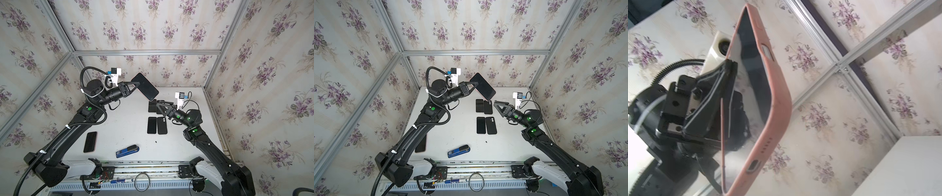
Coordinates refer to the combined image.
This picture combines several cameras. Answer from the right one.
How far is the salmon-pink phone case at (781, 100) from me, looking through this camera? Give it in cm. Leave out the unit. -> 9.7
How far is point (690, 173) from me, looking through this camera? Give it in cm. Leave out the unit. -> 31.4
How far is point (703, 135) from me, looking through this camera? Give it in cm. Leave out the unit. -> 21.8
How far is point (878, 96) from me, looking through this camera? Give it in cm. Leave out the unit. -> 89.4
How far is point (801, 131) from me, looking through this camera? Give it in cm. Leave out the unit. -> 82.8
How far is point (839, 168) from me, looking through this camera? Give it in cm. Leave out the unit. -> 83.0
